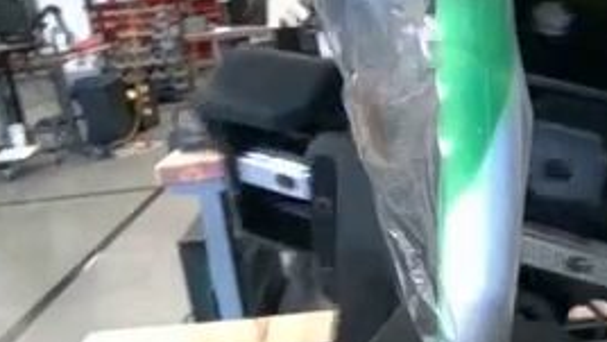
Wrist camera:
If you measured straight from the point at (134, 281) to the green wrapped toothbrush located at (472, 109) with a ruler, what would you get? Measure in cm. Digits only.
349.5
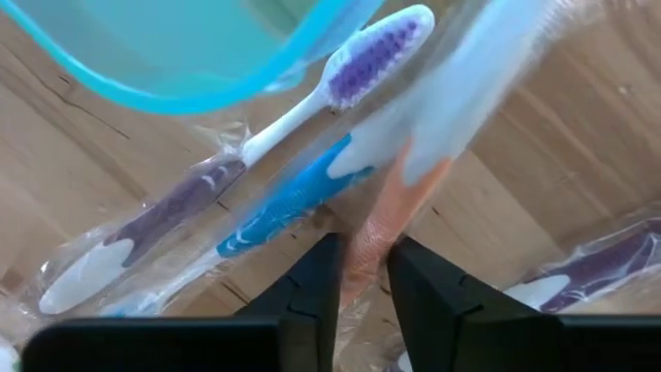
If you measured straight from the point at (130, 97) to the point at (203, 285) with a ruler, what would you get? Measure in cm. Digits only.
6.4
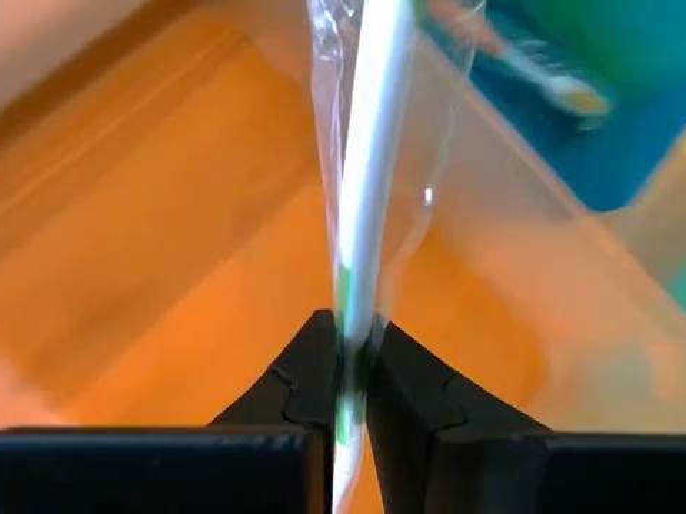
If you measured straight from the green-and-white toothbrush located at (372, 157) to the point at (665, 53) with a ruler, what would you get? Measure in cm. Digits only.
21.5
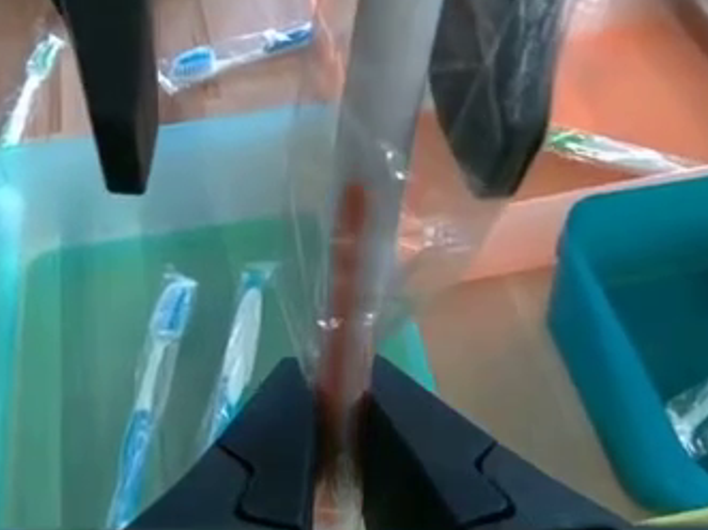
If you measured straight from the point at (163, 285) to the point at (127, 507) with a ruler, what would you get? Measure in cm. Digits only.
11.0
